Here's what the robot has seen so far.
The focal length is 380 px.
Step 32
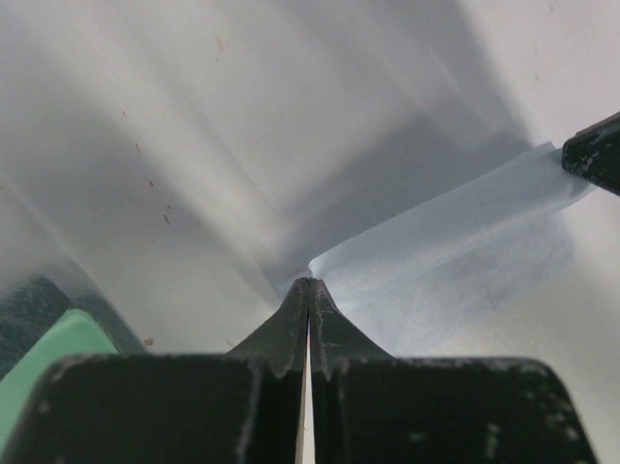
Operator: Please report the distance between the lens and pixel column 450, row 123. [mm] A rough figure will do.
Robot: 172 mm
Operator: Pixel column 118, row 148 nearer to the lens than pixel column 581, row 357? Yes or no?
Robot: Yes
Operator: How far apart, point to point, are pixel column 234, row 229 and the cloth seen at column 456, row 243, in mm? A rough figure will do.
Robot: 101 mm
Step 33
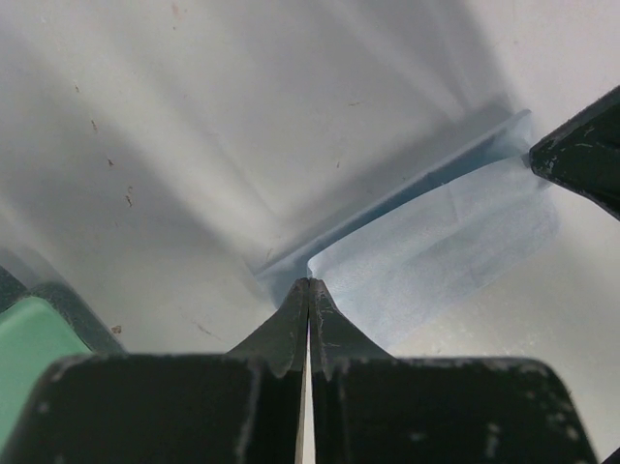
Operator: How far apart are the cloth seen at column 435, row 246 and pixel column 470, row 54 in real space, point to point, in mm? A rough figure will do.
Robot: 86 mm
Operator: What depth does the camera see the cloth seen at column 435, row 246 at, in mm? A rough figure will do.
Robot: 177 mm
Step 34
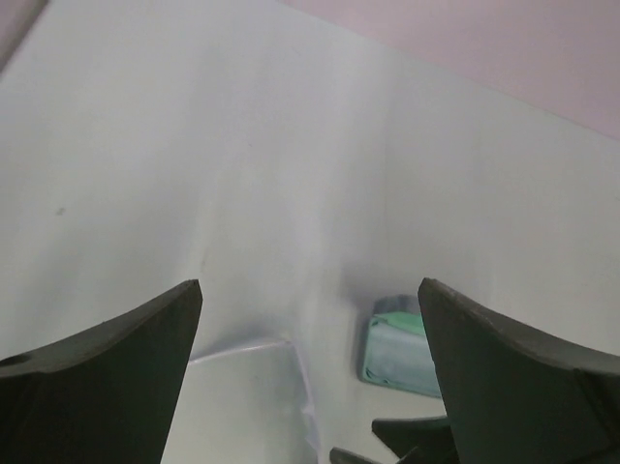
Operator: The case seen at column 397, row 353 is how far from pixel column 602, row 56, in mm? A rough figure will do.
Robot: 504 mm
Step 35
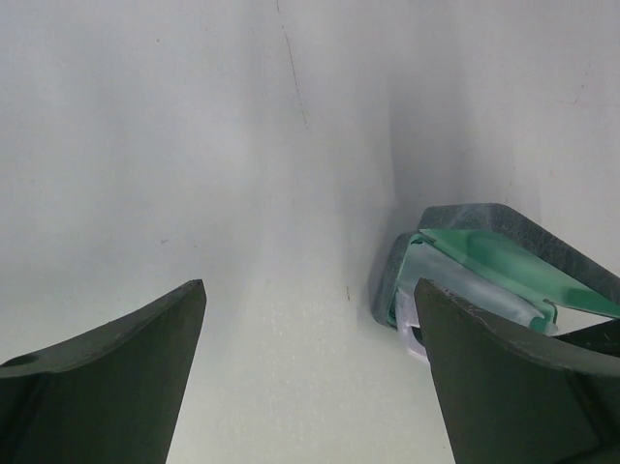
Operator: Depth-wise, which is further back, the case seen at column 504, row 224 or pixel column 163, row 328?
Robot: The case seen at column 504, row 224
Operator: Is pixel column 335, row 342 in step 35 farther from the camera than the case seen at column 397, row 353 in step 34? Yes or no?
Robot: No
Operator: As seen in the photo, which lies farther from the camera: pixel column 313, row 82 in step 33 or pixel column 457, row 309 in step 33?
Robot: Pixel column 457, row 309 in step 33
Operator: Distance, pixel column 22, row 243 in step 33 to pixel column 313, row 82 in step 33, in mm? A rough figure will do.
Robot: 134 mm
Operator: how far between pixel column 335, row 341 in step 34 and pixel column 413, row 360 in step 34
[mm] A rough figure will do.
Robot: 89 mm
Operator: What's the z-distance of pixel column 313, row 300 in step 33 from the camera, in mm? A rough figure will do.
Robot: 118 mm
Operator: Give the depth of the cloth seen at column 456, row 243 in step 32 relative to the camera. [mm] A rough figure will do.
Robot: 175 mm
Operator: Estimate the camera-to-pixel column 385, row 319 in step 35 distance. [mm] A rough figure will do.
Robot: 242 mm
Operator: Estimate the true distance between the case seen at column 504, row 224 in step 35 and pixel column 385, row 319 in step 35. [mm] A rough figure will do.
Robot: 93 mm
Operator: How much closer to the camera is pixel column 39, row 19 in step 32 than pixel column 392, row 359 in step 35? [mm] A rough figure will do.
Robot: 116 mm
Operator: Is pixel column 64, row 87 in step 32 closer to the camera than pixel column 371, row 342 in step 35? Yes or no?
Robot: Yes
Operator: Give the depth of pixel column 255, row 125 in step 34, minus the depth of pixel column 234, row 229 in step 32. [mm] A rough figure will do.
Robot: 274 mm
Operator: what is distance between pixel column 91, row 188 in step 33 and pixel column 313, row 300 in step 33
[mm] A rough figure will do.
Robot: 102 mm
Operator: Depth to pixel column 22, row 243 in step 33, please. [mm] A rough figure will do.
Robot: 149 mm
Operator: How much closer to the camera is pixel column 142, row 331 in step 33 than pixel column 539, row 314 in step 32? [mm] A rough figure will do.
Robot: 33 mm
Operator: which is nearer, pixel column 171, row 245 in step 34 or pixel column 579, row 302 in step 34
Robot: Pixel column 171, row 245 in step 34
